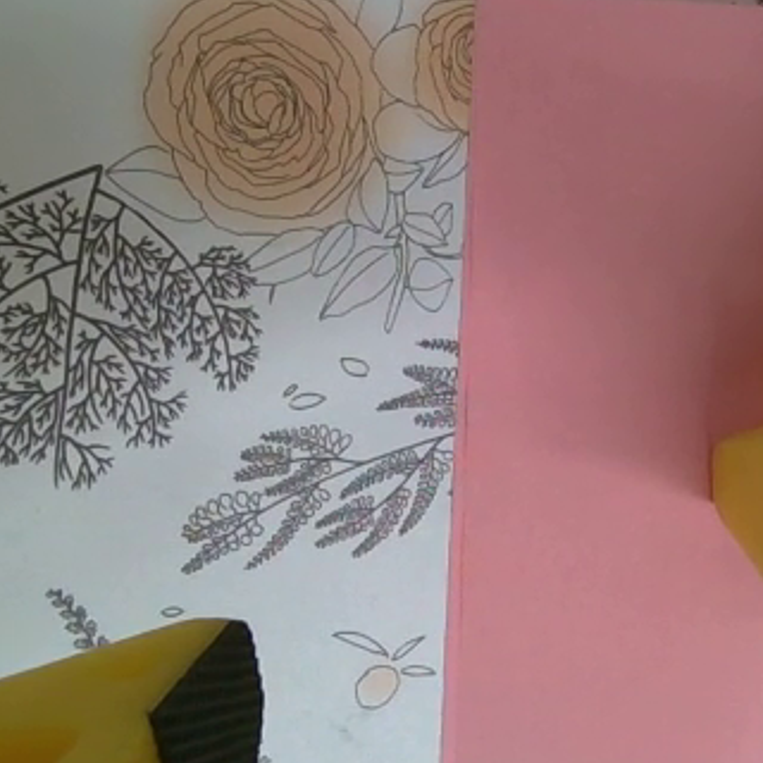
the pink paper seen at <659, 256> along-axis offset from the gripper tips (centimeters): 10.5
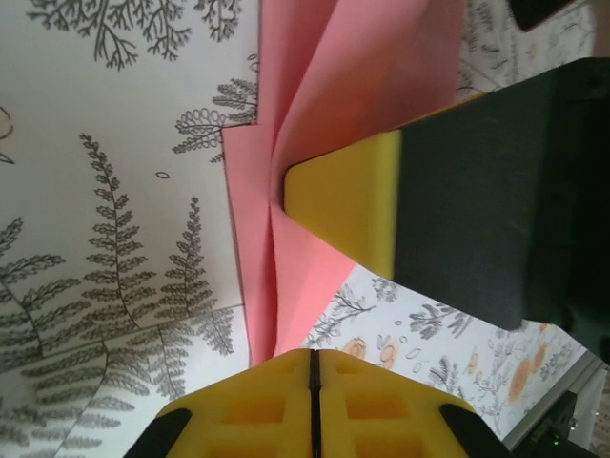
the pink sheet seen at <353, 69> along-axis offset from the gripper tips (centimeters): 6.3
